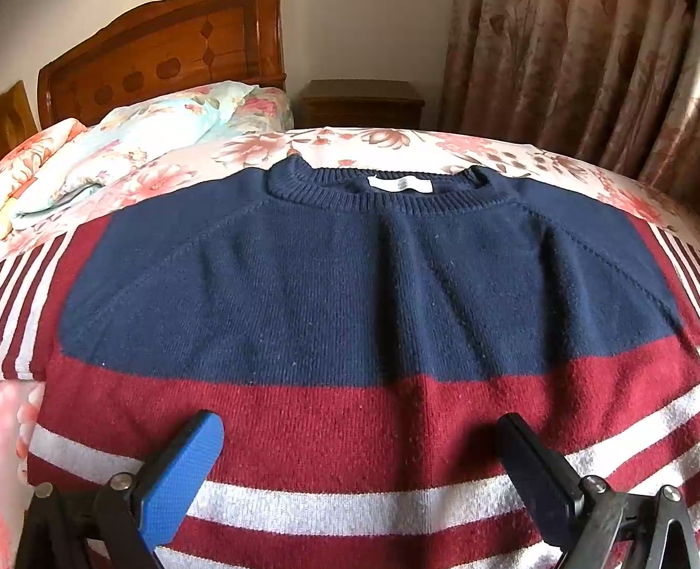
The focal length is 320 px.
(1) Which has the larger distance to the camera, point (245, 449) or point (222, 287)?
Solution: point (222, 287)
(2) Give me the range from the camera to point (305, 171). (Unit: centimeters)
Solution: about 22.3 centimeters
(3) Tell me the distance between point (461, 269) and point (245, 449). (Unit: centimeters)
Solution: about 12.8 centimeters
(4) Point (556, 405) nearer to the lens than point (461, 269)?
Solution: yes
(5) what is distance of point (518, 231) to the camera
(Unit: centimeters)
Solution: about 17.8 centimeters
(6) Is point (522, 424) in excess of 4 centimeters from the lens?
Solution: yes
(7) how far is it point (305, 171) to point (222, 287)
(Unit: centimeters)
Solution: about 11.5 centimeters
